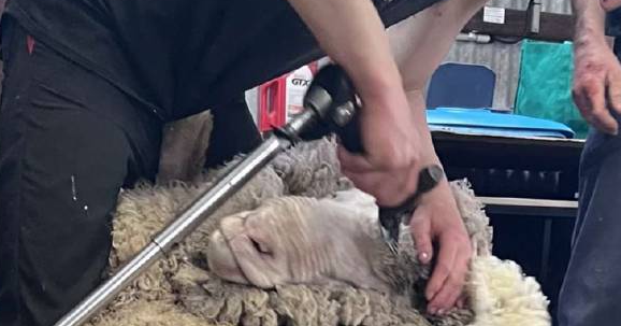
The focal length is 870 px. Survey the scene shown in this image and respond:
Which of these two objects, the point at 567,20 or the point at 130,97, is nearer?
the point at 130,97

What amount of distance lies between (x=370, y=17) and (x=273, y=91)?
1.17ft

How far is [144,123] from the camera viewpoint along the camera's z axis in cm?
69

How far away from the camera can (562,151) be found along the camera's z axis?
201cm

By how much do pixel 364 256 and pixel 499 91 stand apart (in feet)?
6.34

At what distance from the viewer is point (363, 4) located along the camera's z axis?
1.94 ft

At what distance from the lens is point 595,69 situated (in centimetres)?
108

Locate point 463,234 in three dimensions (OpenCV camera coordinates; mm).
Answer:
(110, 51, 625)

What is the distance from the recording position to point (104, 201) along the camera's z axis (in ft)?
2.12

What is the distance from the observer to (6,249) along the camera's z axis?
2.24 feet

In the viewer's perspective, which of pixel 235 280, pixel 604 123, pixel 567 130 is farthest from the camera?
pixel 567 130

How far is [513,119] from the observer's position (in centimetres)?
203

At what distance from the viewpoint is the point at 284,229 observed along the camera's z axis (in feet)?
1.99

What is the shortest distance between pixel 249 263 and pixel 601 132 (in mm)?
711

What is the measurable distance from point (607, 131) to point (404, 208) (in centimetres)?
61

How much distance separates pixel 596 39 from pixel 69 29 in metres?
0.69

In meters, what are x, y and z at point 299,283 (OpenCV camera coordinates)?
(-0.01, 0.08, 0.60)

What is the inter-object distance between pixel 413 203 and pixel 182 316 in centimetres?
18

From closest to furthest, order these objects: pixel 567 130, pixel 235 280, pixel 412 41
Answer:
pixel 235 280 < pixel 412 41 < pixel 567 130

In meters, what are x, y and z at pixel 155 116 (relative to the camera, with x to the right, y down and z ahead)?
(-0.12, -0.04, 0.70)

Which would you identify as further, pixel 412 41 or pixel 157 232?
pixel 412 41

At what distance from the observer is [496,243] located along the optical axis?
5.11 ft

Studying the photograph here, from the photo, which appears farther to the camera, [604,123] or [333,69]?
[604,123]
